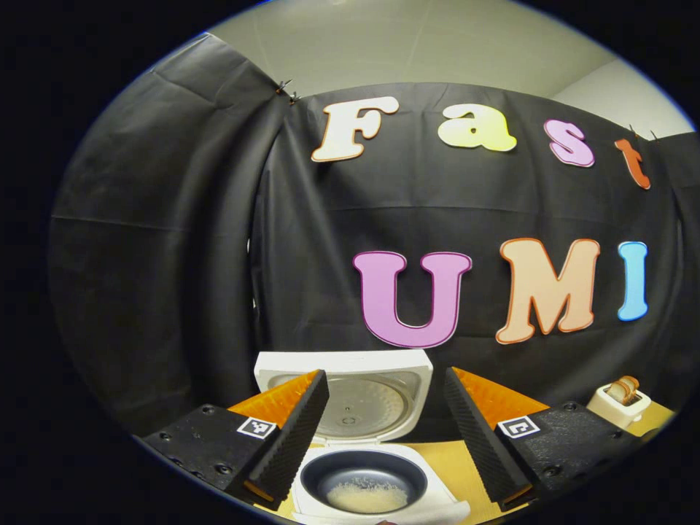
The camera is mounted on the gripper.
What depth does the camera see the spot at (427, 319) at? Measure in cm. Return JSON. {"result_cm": 53.8}
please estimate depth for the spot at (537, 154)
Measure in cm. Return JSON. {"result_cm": 42.7}
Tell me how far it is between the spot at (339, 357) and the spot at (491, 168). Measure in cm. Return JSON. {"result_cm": 60.1}
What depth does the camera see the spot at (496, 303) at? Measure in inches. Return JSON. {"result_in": 18.3}
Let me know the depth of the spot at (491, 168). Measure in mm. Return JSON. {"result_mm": 482}
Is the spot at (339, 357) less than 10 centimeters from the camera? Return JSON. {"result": false}
